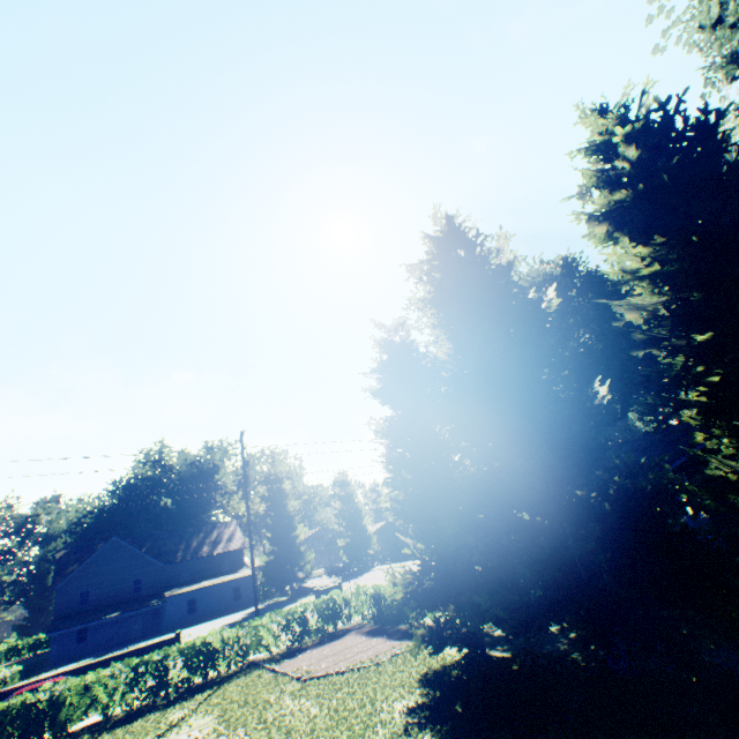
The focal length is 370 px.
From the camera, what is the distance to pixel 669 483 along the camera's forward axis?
318 inches

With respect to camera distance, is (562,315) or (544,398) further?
(562,315)

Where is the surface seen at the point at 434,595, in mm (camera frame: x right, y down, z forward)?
(1970, 6816, 11156)

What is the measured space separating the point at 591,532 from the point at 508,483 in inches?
78.3

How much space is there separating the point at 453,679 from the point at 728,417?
971 centimetres

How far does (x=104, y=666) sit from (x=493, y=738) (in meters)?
31.3

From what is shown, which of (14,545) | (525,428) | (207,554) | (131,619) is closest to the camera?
(525,428)

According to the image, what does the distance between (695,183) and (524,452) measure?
6.99 meters

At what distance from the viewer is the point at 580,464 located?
31.3ft

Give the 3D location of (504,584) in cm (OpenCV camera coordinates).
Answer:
(343, 550, 943)

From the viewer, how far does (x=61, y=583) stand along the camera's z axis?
4056 centimetres

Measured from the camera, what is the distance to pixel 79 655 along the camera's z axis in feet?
127

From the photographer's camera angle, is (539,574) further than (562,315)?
No

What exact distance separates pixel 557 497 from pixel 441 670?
22.2ft

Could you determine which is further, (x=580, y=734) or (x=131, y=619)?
(x=131, y=619)

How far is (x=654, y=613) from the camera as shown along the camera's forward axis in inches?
283

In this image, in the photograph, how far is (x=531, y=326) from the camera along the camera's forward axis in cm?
1042

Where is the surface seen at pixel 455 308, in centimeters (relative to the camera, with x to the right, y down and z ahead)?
(248, -175, 1066)

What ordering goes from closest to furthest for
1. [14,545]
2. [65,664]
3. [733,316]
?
1. [733,316]
2. [65,664]
3. [14,545]

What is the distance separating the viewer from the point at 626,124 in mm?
8555

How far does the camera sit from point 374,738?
330 inches

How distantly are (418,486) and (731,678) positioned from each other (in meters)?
7.97

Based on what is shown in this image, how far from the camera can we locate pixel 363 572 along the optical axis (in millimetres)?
53062
